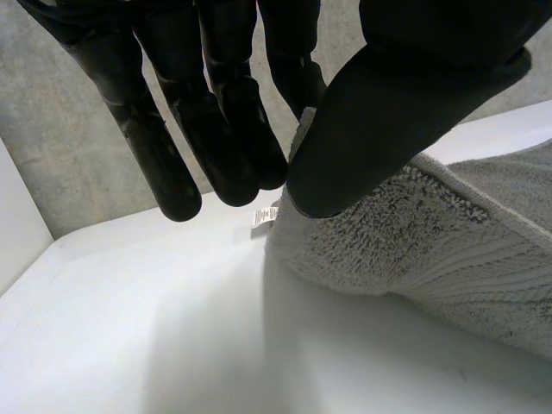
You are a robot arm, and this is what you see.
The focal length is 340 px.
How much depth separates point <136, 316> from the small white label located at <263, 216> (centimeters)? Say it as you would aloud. Fourteen centimetres
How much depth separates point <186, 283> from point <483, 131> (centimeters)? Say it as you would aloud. Twenty-nine centimetres
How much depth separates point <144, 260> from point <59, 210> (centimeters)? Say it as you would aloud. Fifteen centimetres
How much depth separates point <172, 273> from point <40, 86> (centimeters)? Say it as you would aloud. Twelve centimetres
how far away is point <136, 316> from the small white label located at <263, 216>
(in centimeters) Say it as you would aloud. Twenty-two centimetres
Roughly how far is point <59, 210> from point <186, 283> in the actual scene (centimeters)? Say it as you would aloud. Thirty-six centimetres
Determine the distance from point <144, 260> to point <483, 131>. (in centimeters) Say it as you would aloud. Sixty-nine centimetres
